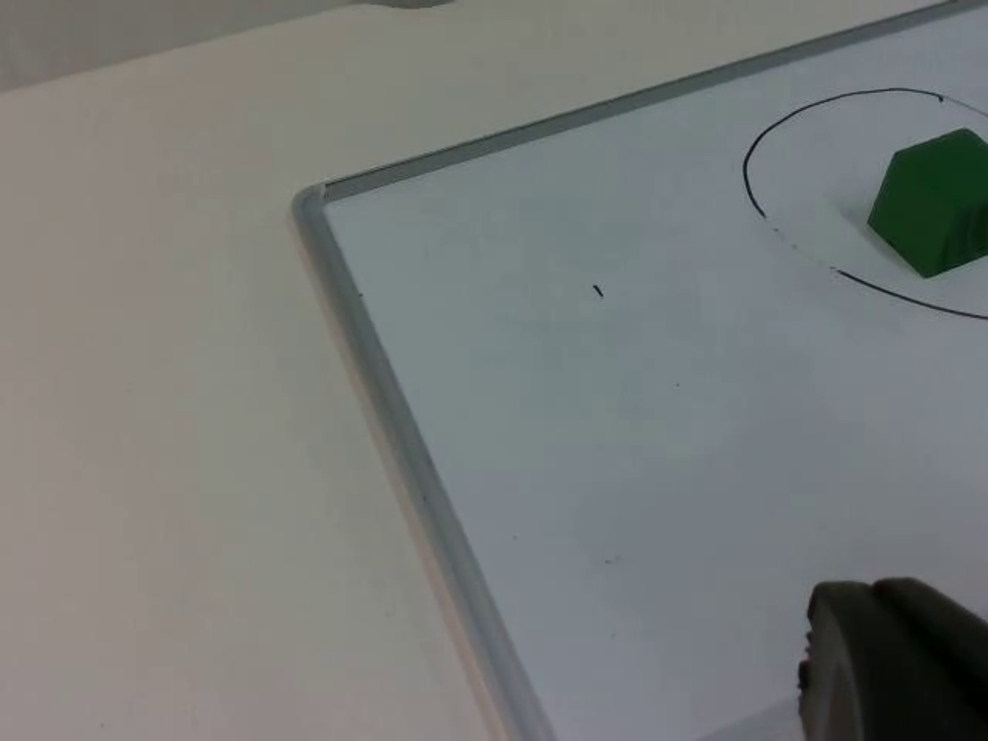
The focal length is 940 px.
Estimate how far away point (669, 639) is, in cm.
38.9
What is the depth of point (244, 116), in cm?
63.1
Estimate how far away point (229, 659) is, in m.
0.392
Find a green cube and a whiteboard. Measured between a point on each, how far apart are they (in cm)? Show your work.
Green cube: at (931, 204), depth ≈ 48.2 cm
Whiteboard: at (659, 409), depth ≈ 46.3 cm
Gap across the image ≈ 17.4 cm
Depth gap = 48.2 - 46.3 = 1.9 cm
Straight-line distance = √(gap across the image² + depth gap²) = √(17.4² + 1.9²) = 17.5 cm
